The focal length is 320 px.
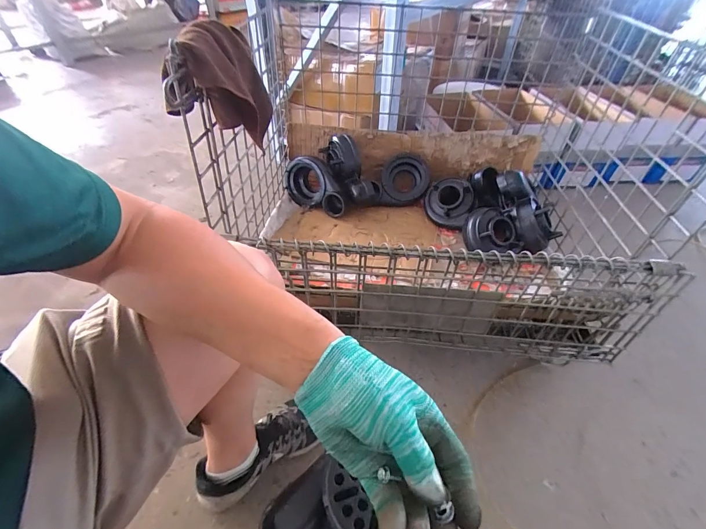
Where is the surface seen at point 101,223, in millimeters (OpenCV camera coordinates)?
(-208, -34, 269)

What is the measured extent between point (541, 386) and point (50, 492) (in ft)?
2.92

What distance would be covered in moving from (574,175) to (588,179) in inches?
3.69

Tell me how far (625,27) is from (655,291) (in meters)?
1.45

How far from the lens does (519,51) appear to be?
78.77 inches

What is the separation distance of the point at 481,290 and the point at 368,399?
0.40 metres

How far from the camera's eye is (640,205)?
1488 mm

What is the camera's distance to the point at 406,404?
240 millimetres

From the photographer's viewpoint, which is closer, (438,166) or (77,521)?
(77,521)

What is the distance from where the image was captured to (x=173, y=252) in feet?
0.96

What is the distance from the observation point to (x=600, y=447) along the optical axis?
27.21 inches

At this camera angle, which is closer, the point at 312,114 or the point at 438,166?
the point at 438,166

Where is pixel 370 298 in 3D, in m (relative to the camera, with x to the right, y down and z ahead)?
(0.032, 0.063, 0.596)

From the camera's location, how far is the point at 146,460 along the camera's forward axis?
0.36 m

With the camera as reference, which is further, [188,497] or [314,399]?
[188,497]

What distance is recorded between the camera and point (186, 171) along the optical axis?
4.734 ft

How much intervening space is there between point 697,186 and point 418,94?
1.28 m

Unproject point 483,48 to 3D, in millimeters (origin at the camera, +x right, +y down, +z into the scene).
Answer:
(859, -1425, 2144)

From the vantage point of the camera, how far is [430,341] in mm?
685

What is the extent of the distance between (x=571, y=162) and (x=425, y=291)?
1209 millimetres

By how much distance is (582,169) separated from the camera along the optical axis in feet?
4.62

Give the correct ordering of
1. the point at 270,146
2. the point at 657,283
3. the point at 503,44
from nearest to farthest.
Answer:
the point at 657,283 → the point at 270,146 → the point at 503,44

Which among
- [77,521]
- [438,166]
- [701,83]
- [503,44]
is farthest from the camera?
[503,44]
